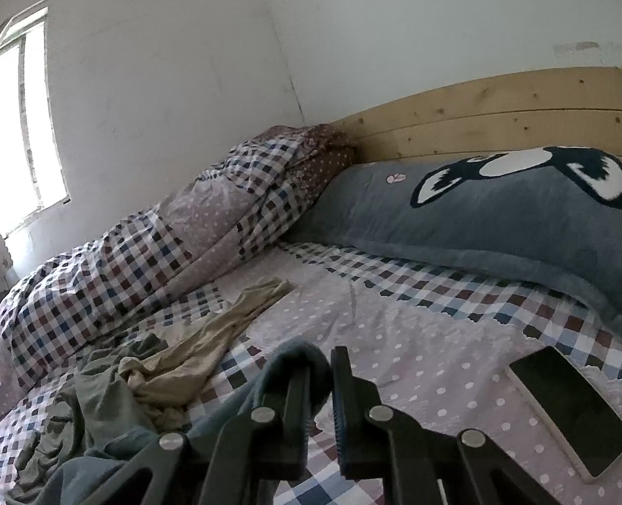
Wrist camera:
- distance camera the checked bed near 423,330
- 39cm or so.
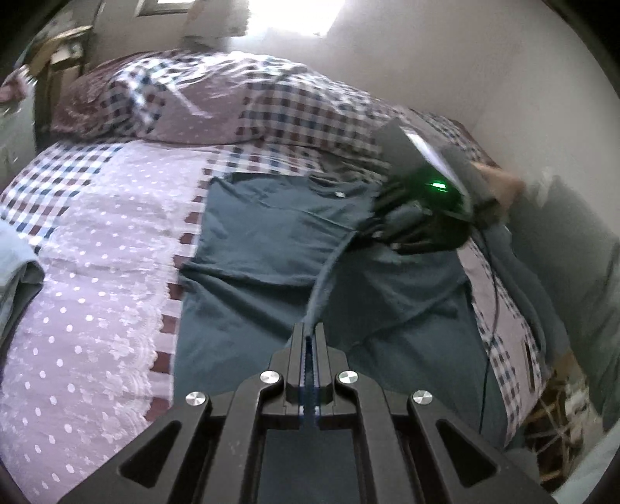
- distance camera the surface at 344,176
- 60cm or so.
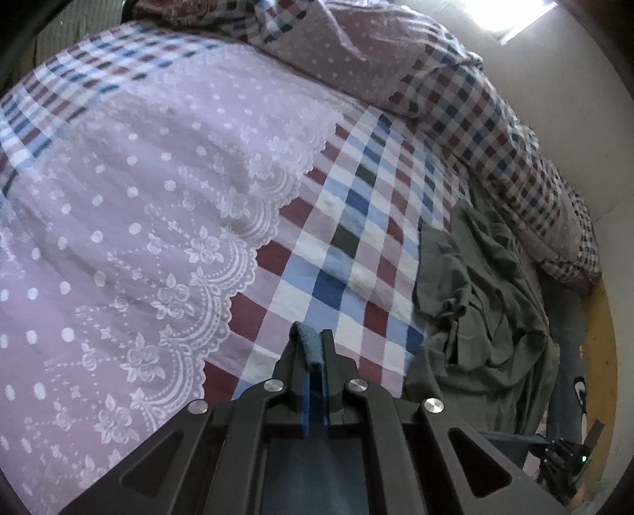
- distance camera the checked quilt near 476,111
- 34cm or so.
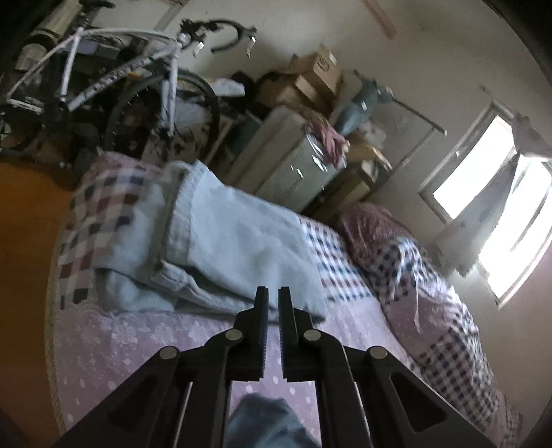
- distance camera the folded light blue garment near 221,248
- 24cm or so.
